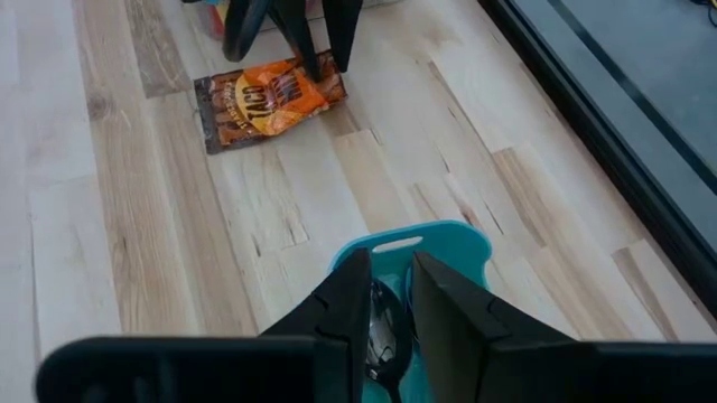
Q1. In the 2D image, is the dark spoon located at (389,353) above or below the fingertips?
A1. below

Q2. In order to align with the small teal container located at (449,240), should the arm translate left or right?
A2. right

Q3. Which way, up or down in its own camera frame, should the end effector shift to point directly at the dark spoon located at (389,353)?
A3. down

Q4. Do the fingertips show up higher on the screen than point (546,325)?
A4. yes

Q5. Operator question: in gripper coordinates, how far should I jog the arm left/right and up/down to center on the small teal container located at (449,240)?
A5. 4.7cm to the right / 4.7cm down

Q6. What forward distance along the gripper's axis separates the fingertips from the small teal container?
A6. 11.1cm

